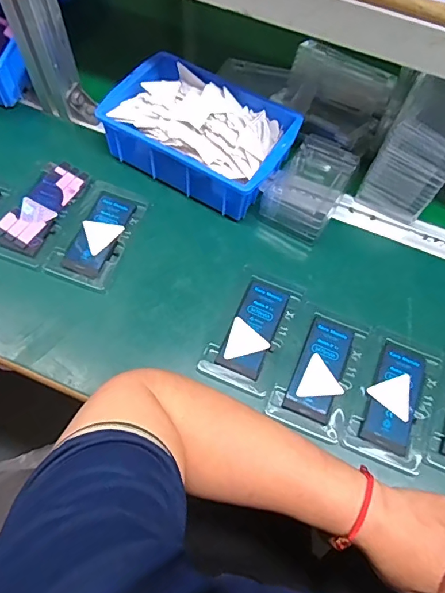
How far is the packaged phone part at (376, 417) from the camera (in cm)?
43.8
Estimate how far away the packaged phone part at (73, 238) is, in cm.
50.2
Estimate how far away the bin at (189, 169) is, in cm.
53.3
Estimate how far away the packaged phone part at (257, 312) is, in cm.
46.6
